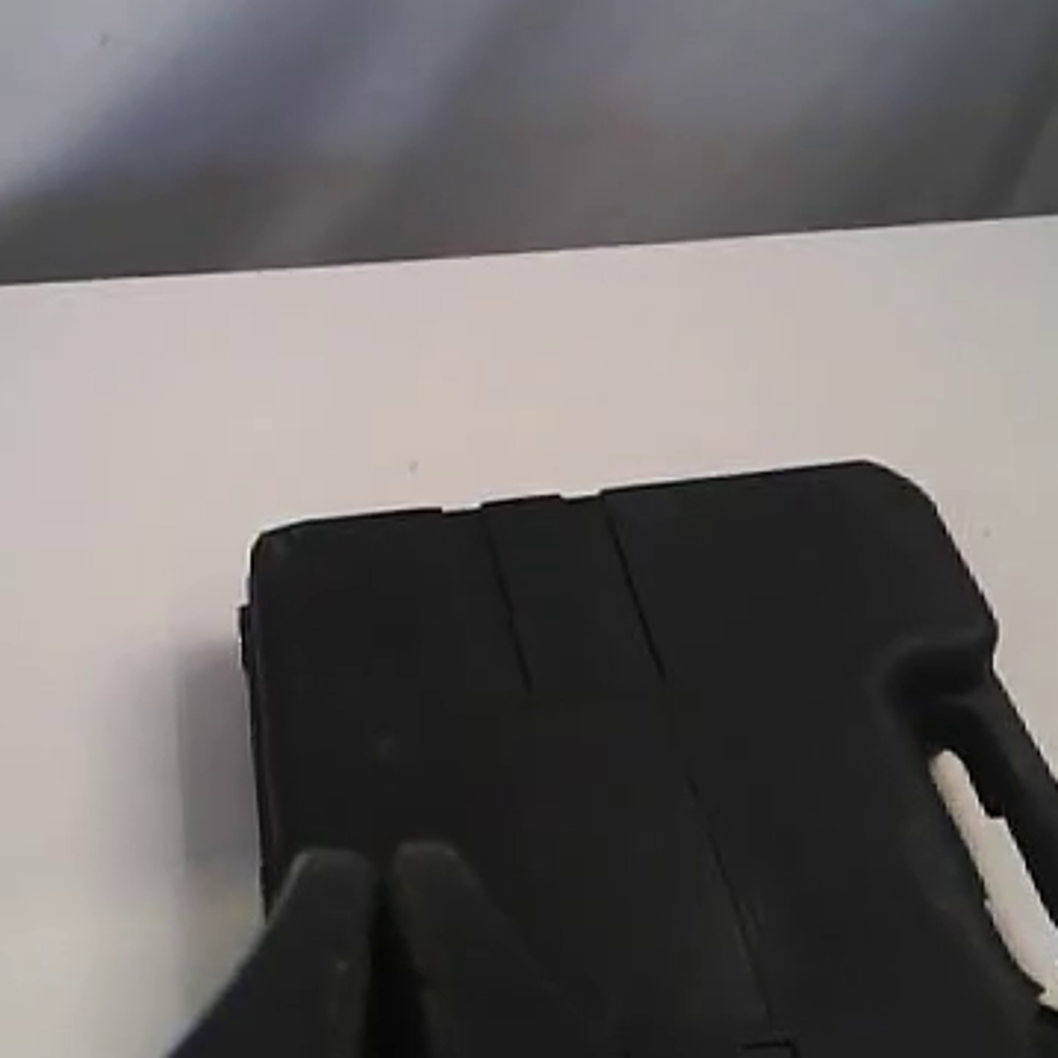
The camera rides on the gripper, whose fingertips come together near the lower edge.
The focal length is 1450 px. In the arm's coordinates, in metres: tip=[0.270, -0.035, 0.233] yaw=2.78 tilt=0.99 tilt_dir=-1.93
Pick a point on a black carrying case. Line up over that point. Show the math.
Black carrying case: at (696, 750)
Spot straight below the gripper: below the image
Offset right in the image ≈ 0.086 m
Offset up in the image ≈ 0.159 m
Image right, in the arm's axes = (cos(yaw), sin(yaw)) = (cos(2.78), sin(2.78)) = (-0.935, 0.354)
Image up, in the arm's axes = (-sin(yaw), cos(yaw)) = (-0.354, -0.935)
Move = offset right × image right + offset up × image up = 0.086 × (-0.935, 0.354) + 0.159 × (-0.354, -0.935) = (-0.137, -0.118) m
New position = tip + move = (0.270, -0.035) + (-0.137, -0.118) = (0.133, -0.153) m
Length of the move = √((-0.137)² + (-0.118)²) = 0.181 m
Lined up already (within 0.02 m)? 0.181 ≥ 0.02, so no
